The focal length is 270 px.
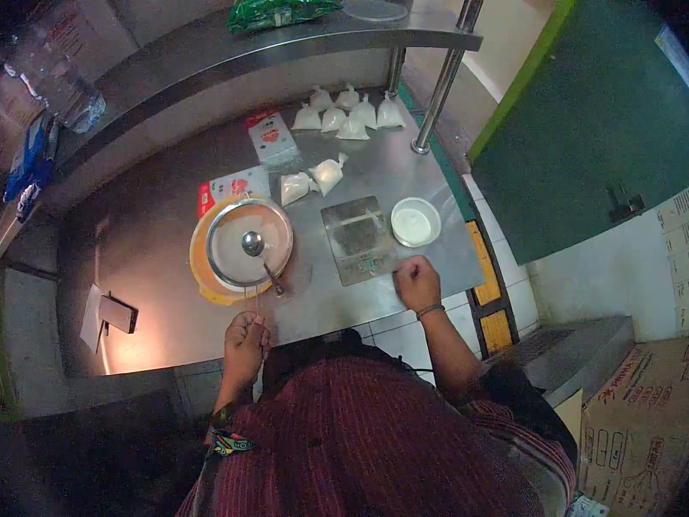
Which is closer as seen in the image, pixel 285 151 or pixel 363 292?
pixel 363 292

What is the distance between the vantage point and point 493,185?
1350mm

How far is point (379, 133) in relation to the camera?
0.68 m

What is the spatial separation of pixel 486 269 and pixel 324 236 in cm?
115.5

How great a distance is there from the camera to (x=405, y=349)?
127.6 centimetres

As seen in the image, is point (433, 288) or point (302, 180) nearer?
point (433, 288)

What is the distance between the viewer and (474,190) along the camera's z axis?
145.8 cm

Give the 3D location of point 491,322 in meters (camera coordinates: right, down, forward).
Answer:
(0.817, 0.346, 1.279)

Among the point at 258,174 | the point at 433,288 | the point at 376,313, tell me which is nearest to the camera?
the point at 433,288

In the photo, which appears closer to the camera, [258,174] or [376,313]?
[376,313]

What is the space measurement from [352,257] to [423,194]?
24.8cm

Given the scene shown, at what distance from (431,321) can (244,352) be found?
0.33 m

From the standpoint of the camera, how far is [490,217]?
4.584ft

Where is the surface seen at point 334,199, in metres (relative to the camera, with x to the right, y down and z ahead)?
(-0.024, -0.143, 0.627)

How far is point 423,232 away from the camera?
22.38 inches

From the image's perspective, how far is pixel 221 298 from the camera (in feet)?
1.59

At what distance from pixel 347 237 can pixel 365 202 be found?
0.328 feet

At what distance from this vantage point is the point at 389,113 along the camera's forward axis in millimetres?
671

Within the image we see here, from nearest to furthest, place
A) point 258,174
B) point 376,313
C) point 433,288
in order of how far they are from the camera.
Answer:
point 433,288 → point 376,313 → point 258,174

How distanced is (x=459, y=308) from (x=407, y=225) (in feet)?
3.29

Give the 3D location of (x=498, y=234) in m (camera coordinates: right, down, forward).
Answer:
(0.894, -0.145, 1.353)

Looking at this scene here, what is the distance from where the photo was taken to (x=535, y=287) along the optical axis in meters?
1.24

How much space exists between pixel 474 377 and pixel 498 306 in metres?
1.12
